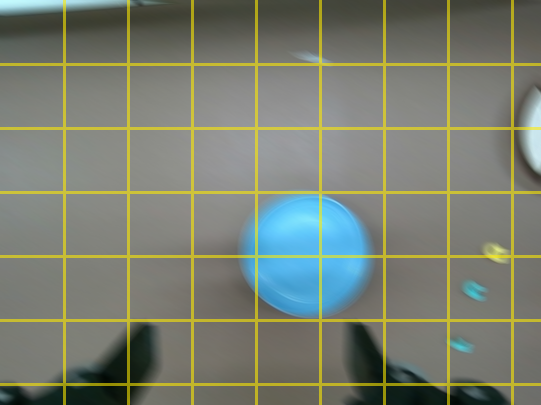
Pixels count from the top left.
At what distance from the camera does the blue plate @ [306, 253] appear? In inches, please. 21.2
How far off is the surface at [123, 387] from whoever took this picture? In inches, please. 4.7
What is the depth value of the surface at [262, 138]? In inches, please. 21.2
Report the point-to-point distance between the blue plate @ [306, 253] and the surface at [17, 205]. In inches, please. 19.7
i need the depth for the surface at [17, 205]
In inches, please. 21.9
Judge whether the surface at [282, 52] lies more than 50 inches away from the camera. no
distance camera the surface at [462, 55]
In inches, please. 20.5
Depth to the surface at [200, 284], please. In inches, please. 21.9
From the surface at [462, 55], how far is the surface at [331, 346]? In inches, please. 20.6
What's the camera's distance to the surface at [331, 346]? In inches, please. 21.9
